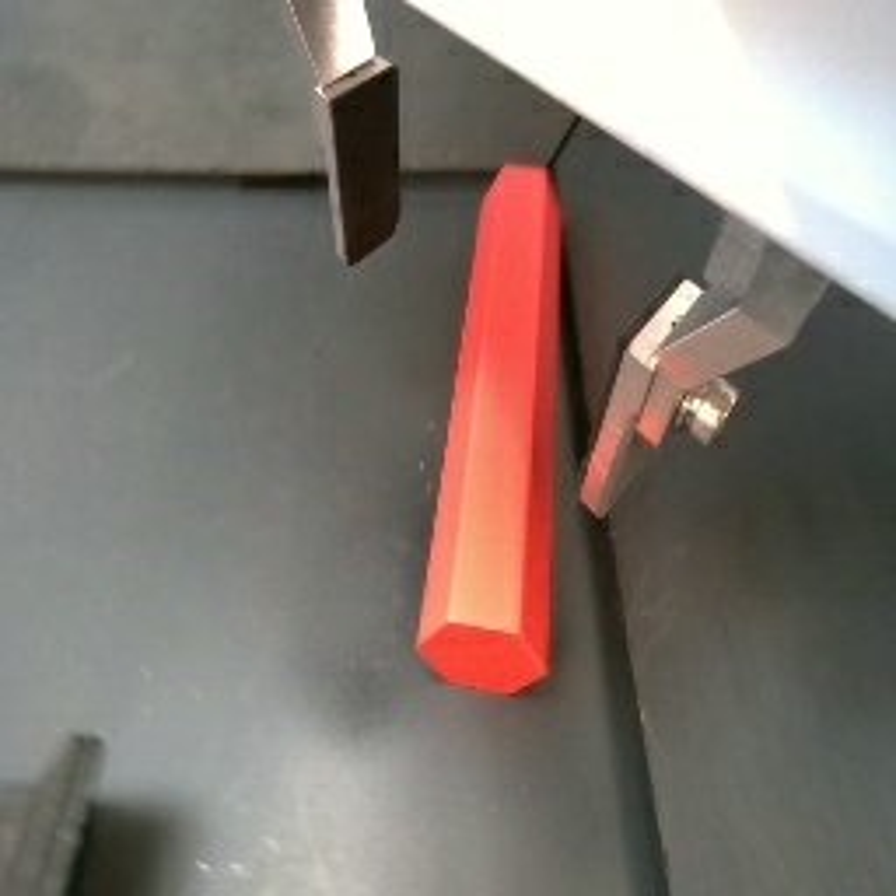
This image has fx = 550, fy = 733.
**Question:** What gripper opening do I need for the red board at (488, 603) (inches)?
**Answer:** roughly 1.2 inches

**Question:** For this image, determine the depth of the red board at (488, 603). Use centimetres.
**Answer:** roughly 12.9 centimetres

